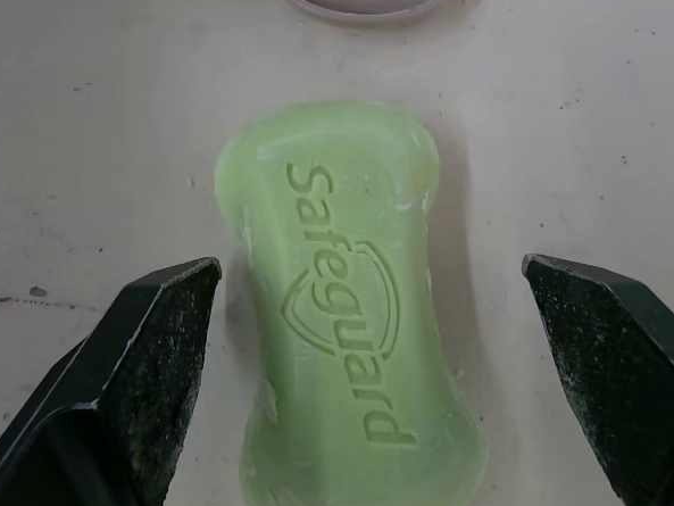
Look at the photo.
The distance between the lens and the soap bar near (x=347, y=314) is 3 in.
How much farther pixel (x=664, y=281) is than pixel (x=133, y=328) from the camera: 2 in.
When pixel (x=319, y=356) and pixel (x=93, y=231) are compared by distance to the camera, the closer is pixel (x=319, y=356).
